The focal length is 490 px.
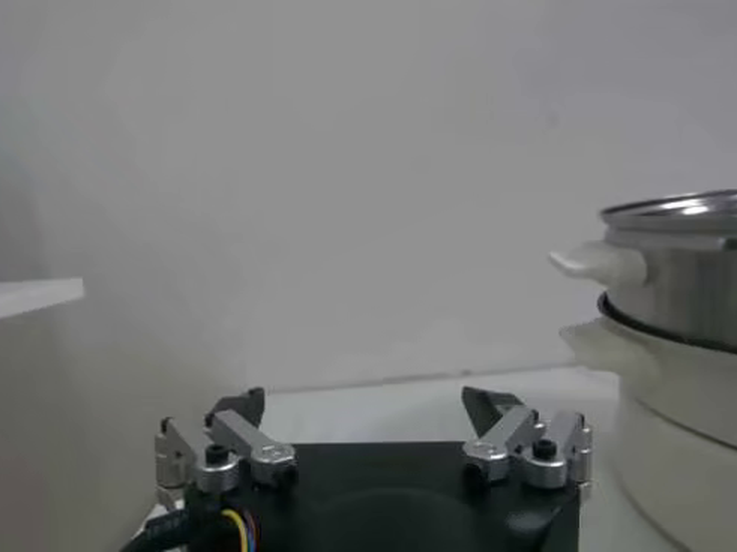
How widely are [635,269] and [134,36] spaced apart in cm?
63.4

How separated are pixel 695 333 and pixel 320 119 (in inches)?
19.06

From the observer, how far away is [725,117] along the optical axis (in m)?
0.633

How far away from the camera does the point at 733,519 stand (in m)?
0.286

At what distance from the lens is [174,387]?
691 mm

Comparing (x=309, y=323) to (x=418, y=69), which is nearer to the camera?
(x=418, y=69)

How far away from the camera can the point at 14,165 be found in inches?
25.41

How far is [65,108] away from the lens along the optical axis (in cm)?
63.3

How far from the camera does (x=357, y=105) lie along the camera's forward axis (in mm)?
630

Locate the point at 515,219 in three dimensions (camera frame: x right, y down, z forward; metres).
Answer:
(0.190, -0.073, 0.652)

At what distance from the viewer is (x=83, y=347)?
684 millimetres

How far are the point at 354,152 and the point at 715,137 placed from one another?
45.0 cm

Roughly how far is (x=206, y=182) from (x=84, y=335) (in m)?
0.286

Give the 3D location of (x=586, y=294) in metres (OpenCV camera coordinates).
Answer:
(0.286, 0.025, 0.666)

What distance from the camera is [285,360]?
68.2cm

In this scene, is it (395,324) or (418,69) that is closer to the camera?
(418,69)

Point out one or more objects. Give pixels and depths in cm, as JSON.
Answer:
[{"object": "handle", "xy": [619, 267], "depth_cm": 32.5}]
